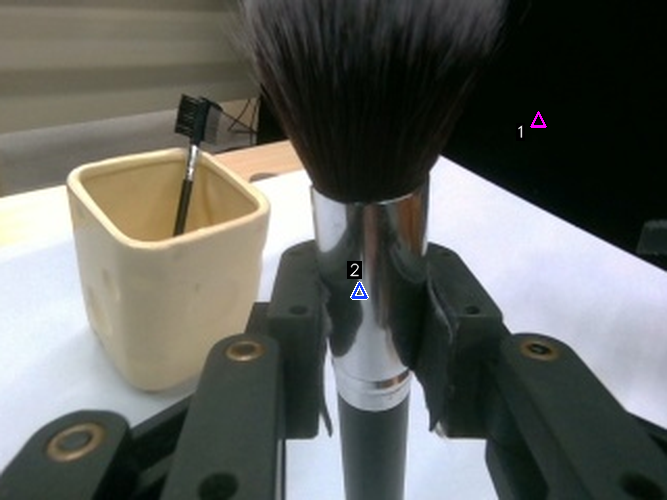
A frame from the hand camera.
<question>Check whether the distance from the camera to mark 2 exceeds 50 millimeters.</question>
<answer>Yes</answer>
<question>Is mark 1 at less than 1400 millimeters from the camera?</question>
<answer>Yes</answer>
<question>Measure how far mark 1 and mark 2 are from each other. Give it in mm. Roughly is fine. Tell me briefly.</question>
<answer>Straight line: 1099 millimeters.</answer>
